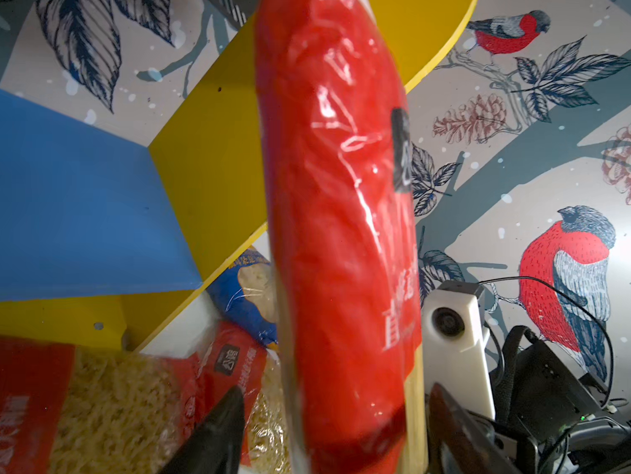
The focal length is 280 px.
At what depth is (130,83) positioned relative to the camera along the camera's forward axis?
1.749 feet

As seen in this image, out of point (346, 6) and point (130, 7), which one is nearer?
point (346, 6)

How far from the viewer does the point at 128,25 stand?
0.466 metres

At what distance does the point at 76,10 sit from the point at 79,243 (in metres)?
0.381

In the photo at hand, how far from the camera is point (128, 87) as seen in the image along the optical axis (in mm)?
538

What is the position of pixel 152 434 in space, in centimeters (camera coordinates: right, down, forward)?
(-15.8, 18.1, 29.3)

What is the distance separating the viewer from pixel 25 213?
0.738 ft

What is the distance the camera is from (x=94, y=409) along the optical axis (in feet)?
0.886

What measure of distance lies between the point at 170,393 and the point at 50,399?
10.1 centimetres

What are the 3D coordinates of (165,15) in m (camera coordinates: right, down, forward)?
(-0.245, -0.341, 0.482)

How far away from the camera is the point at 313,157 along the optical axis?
72 mm

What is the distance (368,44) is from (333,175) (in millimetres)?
34

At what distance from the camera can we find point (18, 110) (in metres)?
0.276

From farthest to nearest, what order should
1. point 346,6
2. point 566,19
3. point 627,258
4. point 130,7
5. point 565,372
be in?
1. point 566,19
2. point 627,258
3. point 130,7
4. point 565,372
5. point 346,6

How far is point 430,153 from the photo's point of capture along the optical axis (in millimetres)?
712

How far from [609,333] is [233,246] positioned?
0.775 meters

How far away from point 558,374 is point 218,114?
0.399m

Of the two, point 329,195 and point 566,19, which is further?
point 566,19

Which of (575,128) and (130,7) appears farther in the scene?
(575,128)

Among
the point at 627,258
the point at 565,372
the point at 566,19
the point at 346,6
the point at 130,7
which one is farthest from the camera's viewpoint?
the point at 566,19

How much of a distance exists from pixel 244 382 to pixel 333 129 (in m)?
0.403

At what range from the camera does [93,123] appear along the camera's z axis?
54.6 cm

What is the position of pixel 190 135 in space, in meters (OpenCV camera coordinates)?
(-0.148, -0.114, 0.352)
